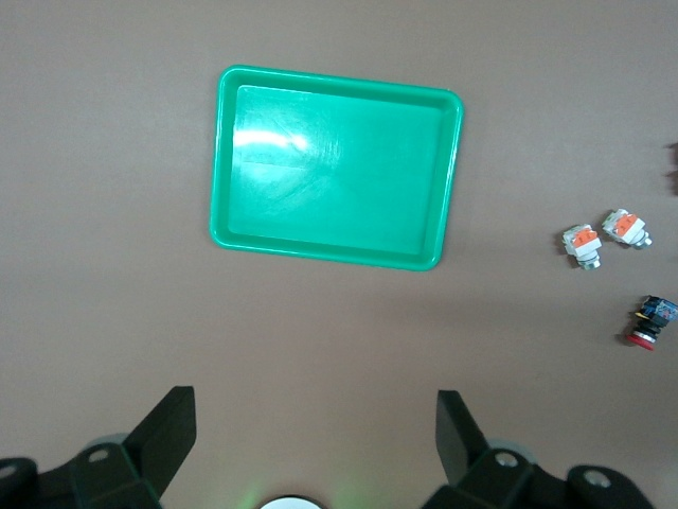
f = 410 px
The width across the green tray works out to 33.7 centimetres.
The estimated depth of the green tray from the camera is 59.7 centimetres.
